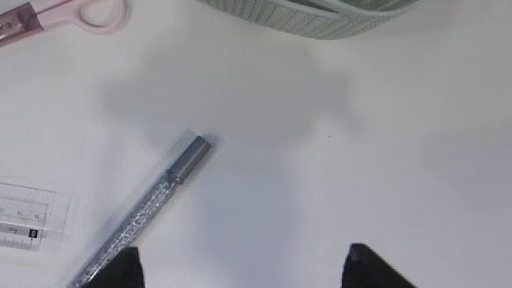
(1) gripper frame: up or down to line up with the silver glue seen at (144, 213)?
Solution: Down
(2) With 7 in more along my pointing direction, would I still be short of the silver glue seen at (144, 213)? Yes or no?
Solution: No
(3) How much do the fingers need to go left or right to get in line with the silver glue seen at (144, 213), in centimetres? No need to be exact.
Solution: 6 cm left
